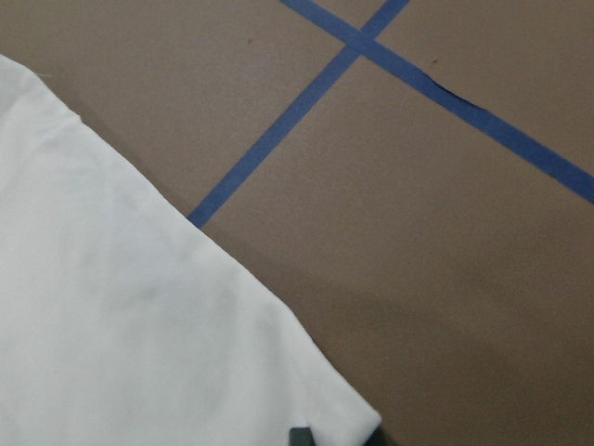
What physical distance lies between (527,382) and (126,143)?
0.733 ft

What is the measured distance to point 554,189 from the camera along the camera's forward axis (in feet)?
0.588

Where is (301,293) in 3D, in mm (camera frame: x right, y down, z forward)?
(1, 32, 192)

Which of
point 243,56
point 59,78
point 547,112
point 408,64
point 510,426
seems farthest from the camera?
point 59,78

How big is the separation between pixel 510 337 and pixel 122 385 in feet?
0.550

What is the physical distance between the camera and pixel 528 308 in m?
0.169

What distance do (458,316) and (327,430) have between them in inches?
2.72

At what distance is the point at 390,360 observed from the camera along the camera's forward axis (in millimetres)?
175

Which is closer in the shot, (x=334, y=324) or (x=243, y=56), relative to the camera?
(x=334, y=324)

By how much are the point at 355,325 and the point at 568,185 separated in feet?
0.348

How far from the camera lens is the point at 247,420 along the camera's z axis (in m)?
0.176

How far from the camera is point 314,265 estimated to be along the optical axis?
0.194 meters

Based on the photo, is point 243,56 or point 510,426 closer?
point 510,426

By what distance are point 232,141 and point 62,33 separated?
5.95 inches

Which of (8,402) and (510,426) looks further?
(8,402)

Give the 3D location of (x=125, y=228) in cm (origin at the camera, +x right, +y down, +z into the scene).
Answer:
(-8.8, 0.3, 21.9)

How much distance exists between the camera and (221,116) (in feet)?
0.749

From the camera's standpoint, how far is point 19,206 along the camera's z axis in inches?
9.49

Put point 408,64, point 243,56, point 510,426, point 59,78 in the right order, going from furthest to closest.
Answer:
point 59,78 → point 243,56 → point 408,64 → point 510,426

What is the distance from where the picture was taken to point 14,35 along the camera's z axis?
28.6cm

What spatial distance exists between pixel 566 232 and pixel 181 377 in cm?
17.4

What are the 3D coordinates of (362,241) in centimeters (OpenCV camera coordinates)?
(2.9, 0.9, 19.2)

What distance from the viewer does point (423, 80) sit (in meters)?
0.207
